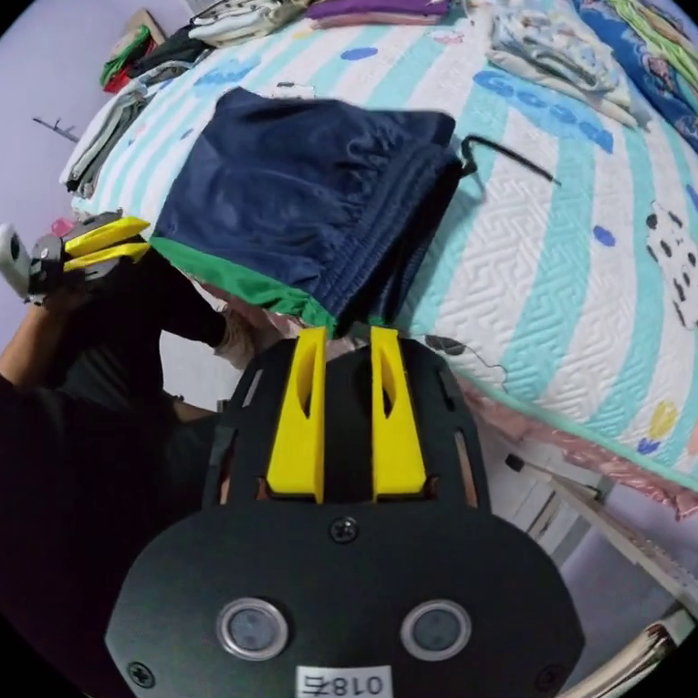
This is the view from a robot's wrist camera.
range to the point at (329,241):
11 inches.
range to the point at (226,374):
43 inches.
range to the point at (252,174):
12 inches.
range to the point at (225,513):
2 inches.
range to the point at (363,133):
10 inches.
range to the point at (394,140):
10 inches.
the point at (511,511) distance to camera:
30 inches.
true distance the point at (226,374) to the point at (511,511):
52 inches.
